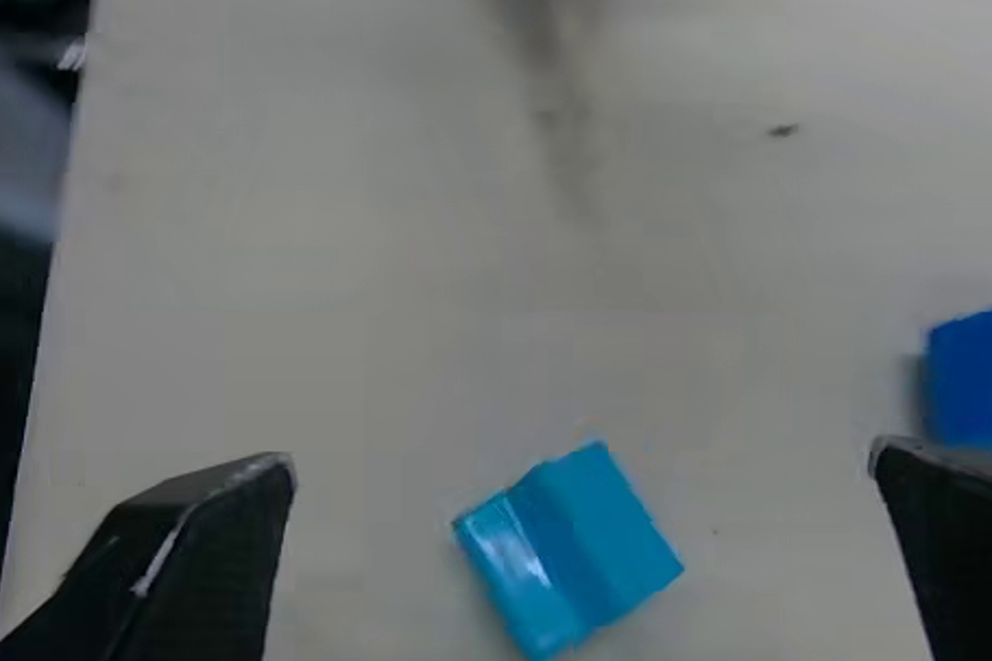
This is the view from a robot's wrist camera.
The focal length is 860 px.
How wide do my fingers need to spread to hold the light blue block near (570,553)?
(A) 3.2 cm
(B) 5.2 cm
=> A
